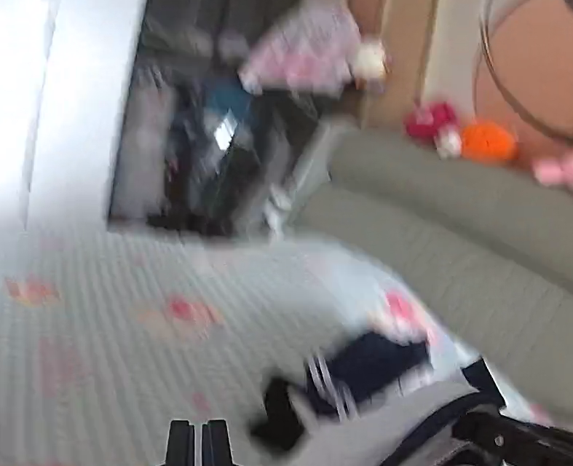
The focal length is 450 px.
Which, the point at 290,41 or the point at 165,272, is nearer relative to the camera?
the point at 165,272

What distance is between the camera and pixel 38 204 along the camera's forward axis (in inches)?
70.90

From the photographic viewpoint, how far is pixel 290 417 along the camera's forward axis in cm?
63.8

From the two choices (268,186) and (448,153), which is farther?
(268,186)

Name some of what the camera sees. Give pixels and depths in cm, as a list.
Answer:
- bed [95, 307]: 90.4 cm

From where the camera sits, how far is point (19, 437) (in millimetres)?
482

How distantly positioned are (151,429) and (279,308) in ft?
1.639

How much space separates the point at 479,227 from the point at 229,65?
4.993 ft

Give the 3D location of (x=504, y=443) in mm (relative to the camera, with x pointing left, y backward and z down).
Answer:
(-111, -182, 93)

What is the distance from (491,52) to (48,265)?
1.451 meters

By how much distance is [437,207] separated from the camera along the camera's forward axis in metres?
1.252

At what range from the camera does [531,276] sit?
0.966 meters

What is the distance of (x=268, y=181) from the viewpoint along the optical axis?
2444 mm

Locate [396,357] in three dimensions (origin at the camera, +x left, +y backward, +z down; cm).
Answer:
(-16.9, -64.3, 17.8)

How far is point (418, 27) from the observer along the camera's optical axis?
1.530m

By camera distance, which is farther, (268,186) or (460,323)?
(268,186)

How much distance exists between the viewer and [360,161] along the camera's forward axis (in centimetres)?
154.8

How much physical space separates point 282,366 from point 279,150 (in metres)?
1.759
